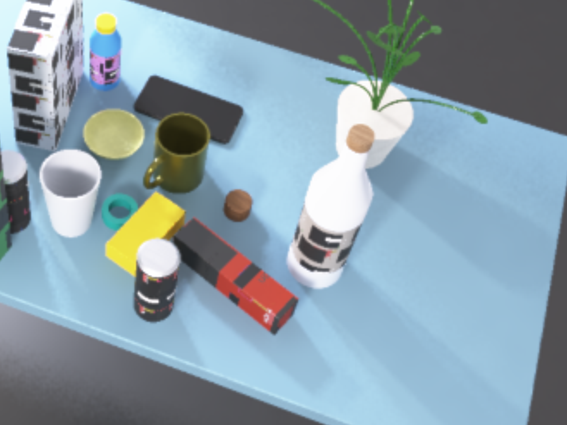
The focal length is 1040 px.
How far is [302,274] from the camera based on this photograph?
1409mm

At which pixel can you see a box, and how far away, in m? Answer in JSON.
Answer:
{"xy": [235, 276], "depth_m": 1.362}

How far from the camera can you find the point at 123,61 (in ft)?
5.200

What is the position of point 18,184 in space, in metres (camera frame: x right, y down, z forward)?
(-0.338, -0.034, 1.299)

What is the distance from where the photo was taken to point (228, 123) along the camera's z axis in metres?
1.542

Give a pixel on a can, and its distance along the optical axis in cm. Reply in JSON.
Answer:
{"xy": [155, 279], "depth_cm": 125.7}

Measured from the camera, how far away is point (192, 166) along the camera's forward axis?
141.9 cm

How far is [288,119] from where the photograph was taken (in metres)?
1.573

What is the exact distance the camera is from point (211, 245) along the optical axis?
1.381 m

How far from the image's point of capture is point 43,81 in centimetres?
134.3

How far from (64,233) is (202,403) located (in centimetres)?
77.8

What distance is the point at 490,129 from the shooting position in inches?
63.76

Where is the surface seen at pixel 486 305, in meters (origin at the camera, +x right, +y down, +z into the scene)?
(0.268, 0.123, 1.456)
